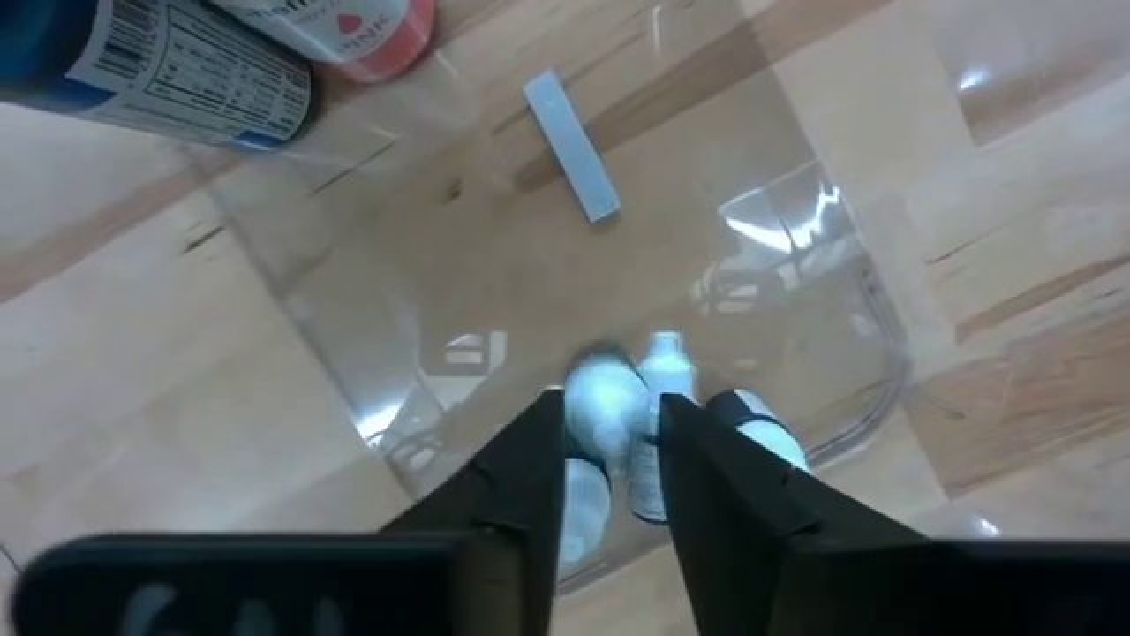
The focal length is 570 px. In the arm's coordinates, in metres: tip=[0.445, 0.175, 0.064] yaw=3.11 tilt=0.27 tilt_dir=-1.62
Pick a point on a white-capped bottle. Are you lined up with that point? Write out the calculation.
White-capped bottle: pixel (668, 371)
Going straight down, the gripper lands at: (618, 411)
Error right in the image: about 0.016 m
Error up in the image: about 0.003 m
Image right, in the arm's axes = (cos(yaw), sin(yaw)) = (cos(3.11), sin(3.11)) = (-1.000, 0.032)
Image up, in the arm's axes = (-sin(yaw), cos(yaw)) = (-0.032, -1.000)
Move = error right * image right + error up * image up = 0.016 * (-1.000, 0.032) + 0.003 * (-0.032, -1.000) = (-0.016, -0.002) m
New position = tip + move = (0.445, 0.175) + (-0.016, -0.002) = (0.429, 0.173) m
Length of the move = sqrt((-0.016)^2 + (-0.002)^2) = 0.016 m
Lined up (within 0.02 m)? 0.016 < 0.02, so yes
